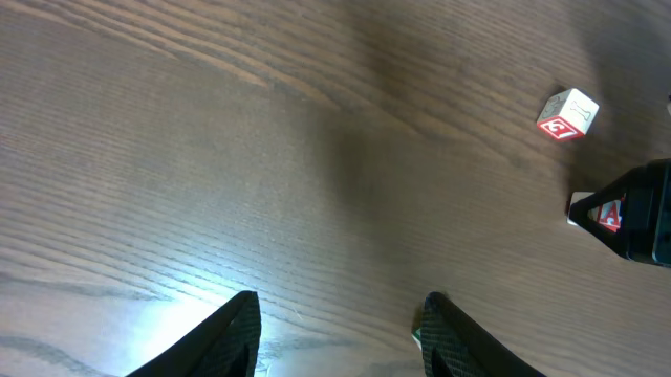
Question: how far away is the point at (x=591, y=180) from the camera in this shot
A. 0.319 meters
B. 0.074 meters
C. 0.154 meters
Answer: A

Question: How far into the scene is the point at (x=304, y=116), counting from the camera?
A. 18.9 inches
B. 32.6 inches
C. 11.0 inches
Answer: C

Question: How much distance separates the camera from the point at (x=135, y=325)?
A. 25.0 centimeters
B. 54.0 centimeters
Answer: A

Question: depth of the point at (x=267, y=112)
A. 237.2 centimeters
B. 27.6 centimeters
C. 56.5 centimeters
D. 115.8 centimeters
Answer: B

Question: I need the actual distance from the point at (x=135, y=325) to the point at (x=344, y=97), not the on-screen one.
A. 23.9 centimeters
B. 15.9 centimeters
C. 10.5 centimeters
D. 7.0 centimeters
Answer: A

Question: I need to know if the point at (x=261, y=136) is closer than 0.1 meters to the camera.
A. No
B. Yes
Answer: A

